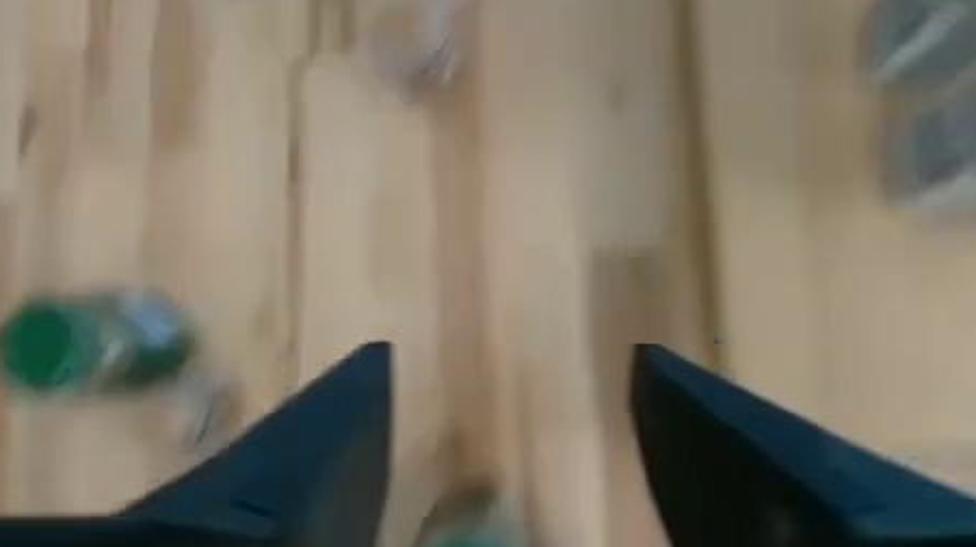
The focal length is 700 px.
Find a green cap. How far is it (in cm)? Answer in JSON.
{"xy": [44, 342], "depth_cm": 31.3}
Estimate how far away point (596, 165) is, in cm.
40.2
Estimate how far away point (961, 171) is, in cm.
28.8
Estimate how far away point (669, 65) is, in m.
0.403
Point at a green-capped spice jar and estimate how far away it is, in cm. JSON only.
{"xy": [102, 342], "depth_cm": 32.6}
